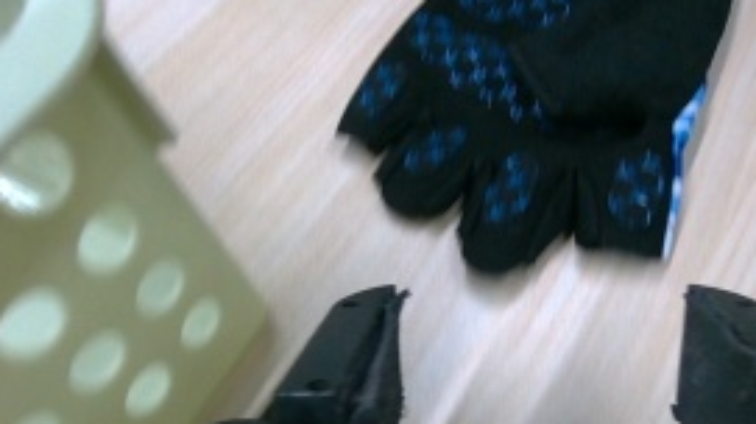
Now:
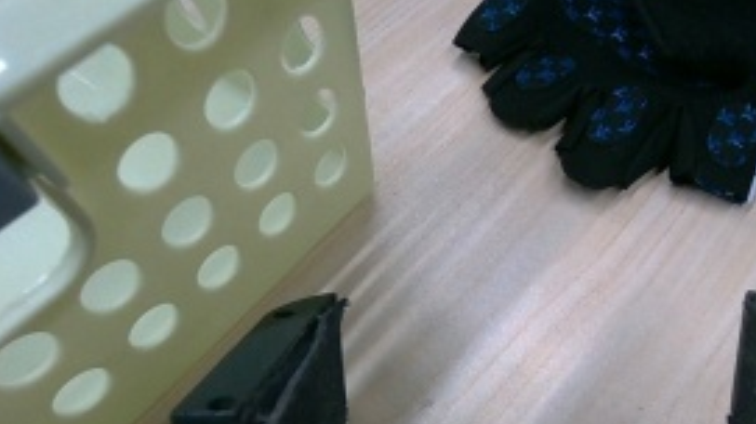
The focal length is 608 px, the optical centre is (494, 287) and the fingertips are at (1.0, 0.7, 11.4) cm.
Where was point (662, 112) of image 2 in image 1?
[557, 178]
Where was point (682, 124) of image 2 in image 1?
[579, 188]
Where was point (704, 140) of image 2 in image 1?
[605, 202]
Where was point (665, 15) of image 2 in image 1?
[550, 67]
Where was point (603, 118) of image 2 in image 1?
[497, 194]
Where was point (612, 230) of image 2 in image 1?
[525, 315]
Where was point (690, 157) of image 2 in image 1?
[593, 223]
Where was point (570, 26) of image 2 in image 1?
[454, 94]
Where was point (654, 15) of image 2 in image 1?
[537, 70]
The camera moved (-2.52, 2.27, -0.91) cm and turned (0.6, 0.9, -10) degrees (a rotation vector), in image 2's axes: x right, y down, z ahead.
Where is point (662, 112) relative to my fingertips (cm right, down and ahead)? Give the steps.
Same point in image 1: (557, 178)
Lens distortion: small
Without the rotation = (557, 178) rotated by (-0.6, -0.9, 10) degrees = (565, 196)
Parallax in x = 565 - 662 = -97 px
Pixels from centre = 565 - 494 = 71 px
Depth = (focal length * move right - pixels from centre * move ahead) / parallax = (608 * (-2.52) - 71 * (-0.91)) / (-97) = (-1532.16 - (-64.61)) / (-97) = -1467.55 / (-97) = 15.1 cm
Right of the camera = (x - centre x) * depth / focal length = (662 - 494) * 15.1 / 608 = 4.2 cm
Down from the camera = (y - centre y) * depth / focal length = (112 - 287) * 15.1 / 608 = -4.3 cm
Offset = (right, down, depth) - fingertips = (4.2, -4.3, 15.1) - (1.0, 0.7, 11.4) = (3.2, -5.0, 3.7) cm
Would the fingertips close on that exact spot? no
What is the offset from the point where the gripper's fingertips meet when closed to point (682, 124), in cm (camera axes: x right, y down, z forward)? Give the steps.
Same point in image 1: (579, 188)
Lens distortion: small
Without the rotation = (579, 188) rotated by (-0.6, -0.9, 10) degrees = (584, 210)
Parallax in x = 584 - 682 = -98 px
Pixels from centre = 584 - 494 = 90 px
Depth = (focal length * move right - pixels from centre * move ahead) / parallax = (608 * (-2.52) - 90 * (-0.91)) / (-98) = (-1532.16 - (-81.9)) / (-98) = -1450.26 / (-98) = 14.8 cm
Right of the camera = (x - centre x) * depth / focal length = (682 - 494) * 14.8 / 608 = 4.6 cm
Down from the camera = (y - centre y) * depth / focal length = (124 - 287) * 14.8 / 608 = -4.0 cm
Offset = (right, down, depth) - fingertips = (4.6, -4.0, 14.8) - (1.0, 0.7, 11.4) = (3.6, -4.7, 3.4) cm
Would the fingertips close on that exact spot? no
